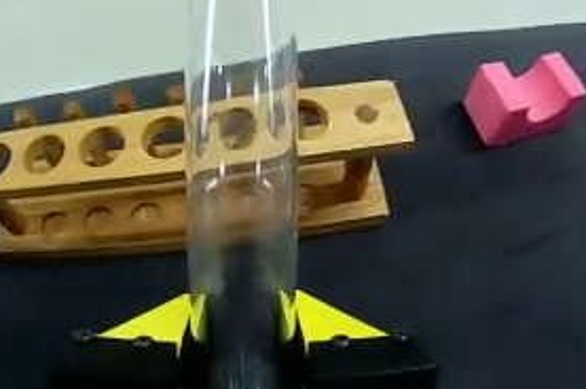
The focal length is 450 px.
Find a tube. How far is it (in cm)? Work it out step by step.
Position in the image: (244, 49)
Opposite edges: (188, 219), (294, 218)
Apparent size = √((294 − 188)² + (219 − 218)²) = 106 px
Real size ≈ 2.3 cm
Distance from the camera = focal length × real size ÷ apparent size = 450 × 2.3 ÷ 106 = 9.8 cm
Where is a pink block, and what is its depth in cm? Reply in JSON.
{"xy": [510, 106], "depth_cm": 24.4}
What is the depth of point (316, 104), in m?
0.20
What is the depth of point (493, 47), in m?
0.33
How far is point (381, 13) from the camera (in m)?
1.60
